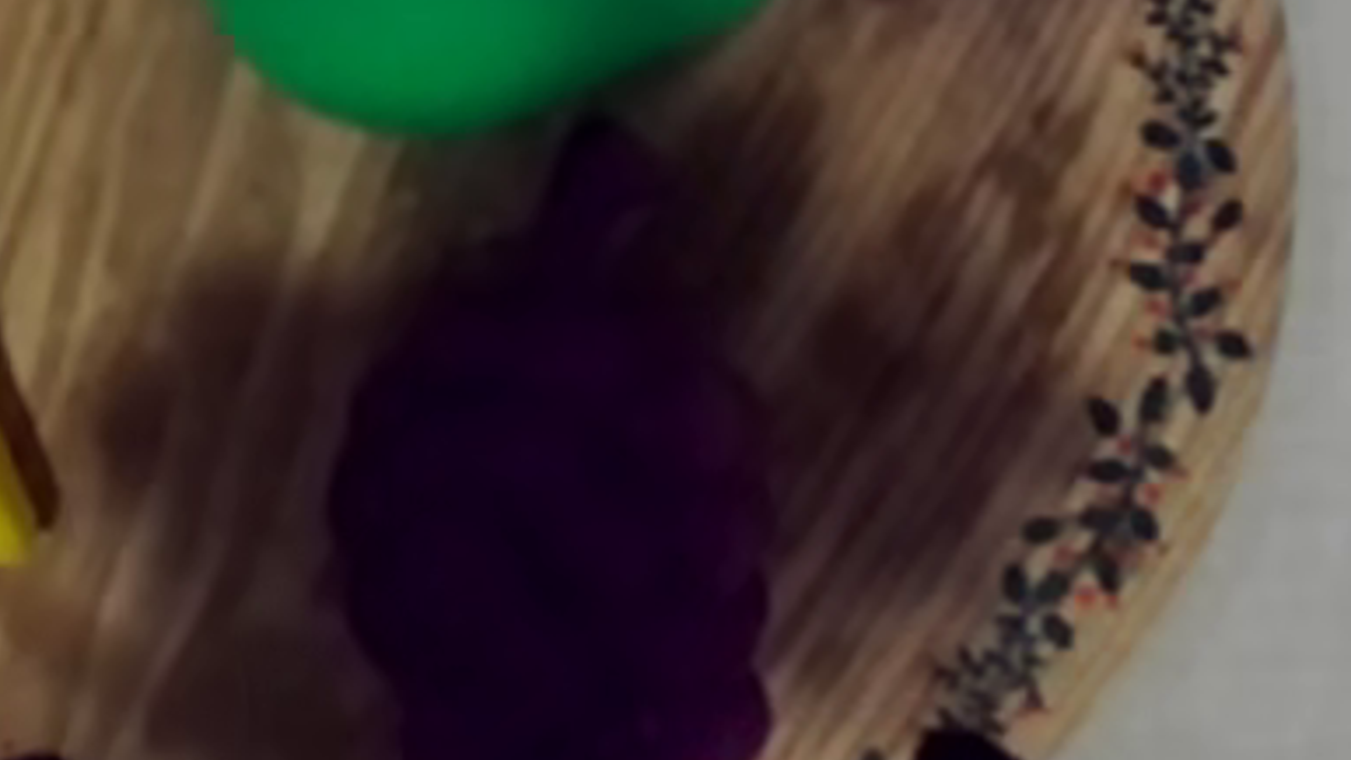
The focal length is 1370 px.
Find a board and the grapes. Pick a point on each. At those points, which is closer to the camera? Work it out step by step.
Board: at (985, 232), depth ≈ 21.5 cm
Grapes: at (558, 565), depth ≈ 18.0 cm
Comparison: 18.0 < 21.5
Closer to the camera: grapes
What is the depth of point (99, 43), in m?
0.204
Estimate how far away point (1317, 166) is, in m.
0.217
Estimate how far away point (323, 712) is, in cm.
22.6
